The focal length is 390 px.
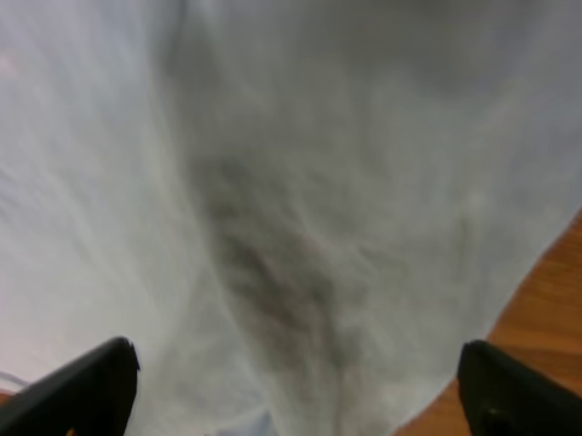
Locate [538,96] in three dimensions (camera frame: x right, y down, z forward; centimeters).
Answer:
(7.0, -3.4, 10.8)

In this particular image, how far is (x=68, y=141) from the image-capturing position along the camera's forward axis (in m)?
0.147

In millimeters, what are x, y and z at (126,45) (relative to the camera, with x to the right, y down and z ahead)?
(-52, -55, 125)

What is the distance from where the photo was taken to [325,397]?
0.614 feet

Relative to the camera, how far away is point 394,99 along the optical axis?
0.382 feet

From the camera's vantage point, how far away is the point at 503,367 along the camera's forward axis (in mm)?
76

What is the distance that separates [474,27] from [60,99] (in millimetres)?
136

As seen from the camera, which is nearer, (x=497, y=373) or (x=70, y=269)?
(x=497, y=373)

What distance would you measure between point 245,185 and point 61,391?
0.088m

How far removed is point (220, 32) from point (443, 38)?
6.4 cm

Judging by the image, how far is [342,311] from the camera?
0.159 meters

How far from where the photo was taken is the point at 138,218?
15.8 centimetres

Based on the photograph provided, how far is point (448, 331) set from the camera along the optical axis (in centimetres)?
15.4

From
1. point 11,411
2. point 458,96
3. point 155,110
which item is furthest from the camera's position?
point 155,110

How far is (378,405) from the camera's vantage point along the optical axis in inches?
7.16

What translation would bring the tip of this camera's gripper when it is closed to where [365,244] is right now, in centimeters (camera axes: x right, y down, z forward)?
(2.6, -2.5, 4.7)

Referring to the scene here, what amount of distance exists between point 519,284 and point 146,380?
185mm

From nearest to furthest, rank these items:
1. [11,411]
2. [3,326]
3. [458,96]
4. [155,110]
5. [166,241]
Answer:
[11,411], [458,96], [155,110], [166,241], [3,326]

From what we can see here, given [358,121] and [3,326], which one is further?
[3,326]

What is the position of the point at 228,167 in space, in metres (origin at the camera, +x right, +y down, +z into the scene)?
(-0.022, -0.018, 0.139)

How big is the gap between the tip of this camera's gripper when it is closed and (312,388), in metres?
0.102

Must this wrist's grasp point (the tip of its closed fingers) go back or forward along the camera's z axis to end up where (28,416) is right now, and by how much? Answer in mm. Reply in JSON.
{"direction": "back", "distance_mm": 36}

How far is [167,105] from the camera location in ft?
0.433

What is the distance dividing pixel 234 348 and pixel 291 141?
0.343 ft

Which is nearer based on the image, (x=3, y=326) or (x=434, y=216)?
(x=434, y=216)

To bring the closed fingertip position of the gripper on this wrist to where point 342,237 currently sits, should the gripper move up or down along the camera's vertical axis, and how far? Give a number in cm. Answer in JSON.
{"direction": "up", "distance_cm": 2.7}

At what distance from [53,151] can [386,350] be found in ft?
0.506
